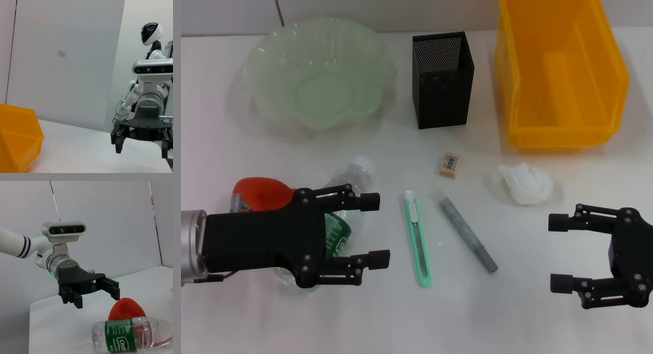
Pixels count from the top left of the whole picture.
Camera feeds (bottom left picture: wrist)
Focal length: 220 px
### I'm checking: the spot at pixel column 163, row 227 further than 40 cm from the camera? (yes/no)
Yes

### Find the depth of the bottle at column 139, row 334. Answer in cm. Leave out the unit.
40.9

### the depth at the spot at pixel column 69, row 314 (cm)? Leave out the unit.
66.6

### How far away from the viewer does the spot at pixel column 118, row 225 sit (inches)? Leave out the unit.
35.7

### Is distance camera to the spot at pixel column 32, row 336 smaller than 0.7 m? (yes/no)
Yes

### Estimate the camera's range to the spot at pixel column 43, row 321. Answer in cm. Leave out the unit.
65.9

